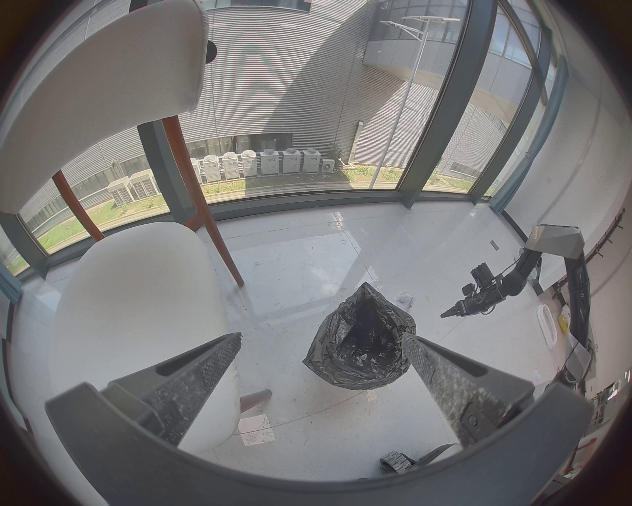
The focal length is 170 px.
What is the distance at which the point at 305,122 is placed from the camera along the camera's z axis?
67.1 cm

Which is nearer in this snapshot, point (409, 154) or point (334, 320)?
point (334, 320)

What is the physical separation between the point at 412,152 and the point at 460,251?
2.684 feet

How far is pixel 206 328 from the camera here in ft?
0.58

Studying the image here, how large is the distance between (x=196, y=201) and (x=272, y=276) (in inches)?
18.08

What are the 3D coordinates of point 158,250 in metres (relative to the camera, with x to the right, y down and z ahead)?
(-0.252, -0.009, 0.213)

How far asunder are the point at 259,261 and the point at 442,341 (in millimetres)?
929

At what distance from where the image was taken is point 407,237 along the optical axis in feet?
3.33

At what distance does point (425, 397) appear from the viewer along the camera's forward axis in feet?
1.61

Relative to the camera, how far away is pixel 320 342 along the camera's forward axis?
14.78 inches

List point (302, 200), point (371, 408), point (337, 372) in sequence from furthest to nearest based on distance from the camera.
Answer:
point (302, 200) → point (371, 408) → point (337, 372)

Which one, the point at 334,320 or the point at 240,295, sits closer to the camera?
the point at 334,320

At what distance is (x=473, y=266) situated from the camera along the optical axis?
101.1cm

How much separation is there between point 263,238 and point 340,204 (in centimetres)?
54.3

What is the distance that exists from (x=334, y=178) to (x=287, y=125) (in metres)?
0.44

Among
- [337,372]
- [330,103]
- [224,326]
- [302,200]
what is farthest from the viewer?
[302,200]

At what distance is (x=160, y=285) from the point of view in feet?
0.61

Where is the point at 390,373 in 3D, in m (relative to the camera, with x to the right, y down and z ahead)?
(0.165, 0.263, 0.319)

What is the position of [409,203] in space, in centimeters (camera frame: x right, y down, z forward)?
(71.0, -40.0, 117.5)

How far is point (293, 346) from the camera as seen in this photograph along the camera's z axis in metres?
0.55

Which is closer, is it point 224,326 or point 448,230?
point 224,326

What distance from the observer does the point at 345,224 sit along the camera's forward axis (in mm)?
973

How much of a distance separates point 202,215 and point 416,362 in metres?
0.41
